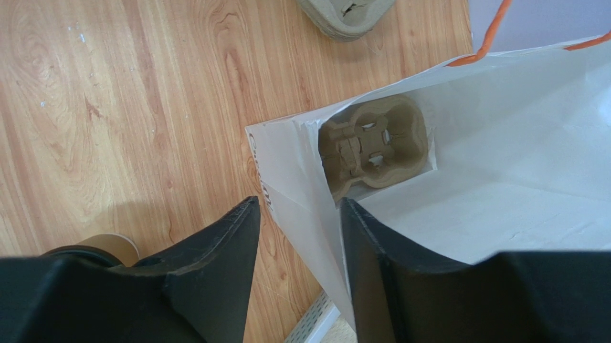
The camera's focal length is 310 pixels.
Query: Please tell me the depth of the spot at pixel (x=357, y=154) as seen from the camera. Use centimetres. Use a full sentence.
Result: Seen from the camera, the spot at pixel (x=357, y=154) lies at a depth of 37.9 centimetres.
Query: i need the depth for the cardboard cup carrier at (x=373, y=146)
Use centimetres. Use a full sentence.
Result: From where the picture was taken, the cardboard cup carrier at (x=373, y=146) is about 40.6 centimetres away.
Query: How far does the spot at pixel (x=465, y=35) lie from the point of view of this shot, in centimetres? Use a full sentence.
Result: Relative to the camera, the spot at pixel (x=465, y=35) sits at a depth of 43.9 centimetres.
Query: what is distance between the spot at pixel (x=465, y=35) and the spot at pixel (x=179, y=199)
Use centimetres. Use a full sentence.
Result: The distance of the spot at pixel (x=465, y=35) from the spot at pixel (x=179, y=199) is about 45.0 centimetres.
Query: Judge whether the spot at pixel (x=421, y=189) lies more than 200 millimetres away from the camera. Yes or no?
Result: yes
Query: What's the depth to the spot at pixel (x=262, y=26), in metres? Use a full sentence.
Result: The spot at pixel (x=262, y=26) sits 0.366 metres from the camera.
